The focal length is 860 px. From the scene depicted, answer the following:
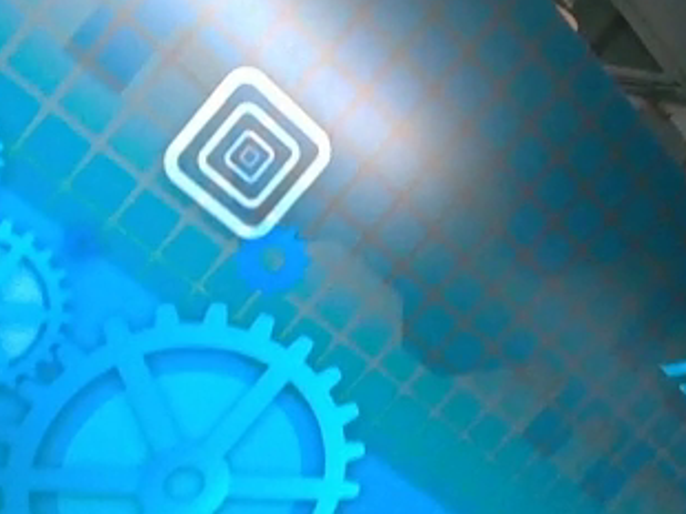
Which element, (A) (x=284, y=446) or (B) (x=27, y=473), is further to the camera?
(A) (x=284, y=446)

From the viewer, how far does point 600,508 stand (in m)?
0.777

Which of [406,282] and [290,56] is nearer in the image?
[290,56]

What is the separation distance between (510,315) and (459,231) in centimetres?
8.7

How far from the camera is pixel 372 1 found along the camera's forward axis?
0.583 metres

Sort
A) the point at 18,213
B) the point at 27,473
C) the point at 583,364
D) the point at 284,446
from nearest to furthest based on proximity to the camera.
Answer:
1. the point at 18,213
2. the point at 27,473
3. the point at 284,446
4. the point at 583,364

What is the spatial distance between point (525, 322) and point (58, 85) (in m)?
0.392

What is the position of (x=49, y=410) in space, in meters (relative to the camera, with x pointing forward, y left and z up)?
(0.590, 0.205, -0.108)

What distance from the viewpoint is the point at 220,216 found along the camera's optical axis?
59.2cm

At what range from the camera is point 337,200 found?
61.6cm

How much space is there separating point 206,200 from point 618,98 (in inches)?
12.51

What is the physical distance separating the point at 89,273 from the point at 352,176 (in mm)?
193

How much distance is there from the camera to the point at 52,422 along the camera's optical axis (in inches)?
23.33

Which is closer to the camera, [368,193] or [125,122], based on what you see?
[125,122]

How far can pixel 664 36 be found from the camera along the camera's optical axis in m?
3.583

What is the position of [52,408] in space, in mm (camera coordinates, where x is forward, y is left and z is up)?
(590, 204, -106)

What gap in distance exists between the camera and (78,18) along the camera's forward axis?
1.739ft

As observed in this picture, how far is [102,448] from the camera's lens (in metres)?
0.611

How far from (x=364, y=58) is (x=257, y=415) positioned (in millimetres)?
269

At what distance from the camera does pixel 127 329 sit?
59.3cm

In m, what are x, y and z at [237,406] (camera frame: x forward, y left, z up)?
(0.637, 0.079, -0.112)

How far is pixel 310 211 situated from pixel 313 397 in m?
0.145

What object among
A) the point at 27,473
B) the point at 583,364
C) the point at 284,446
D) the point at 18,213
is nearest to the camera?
the point at 18,213
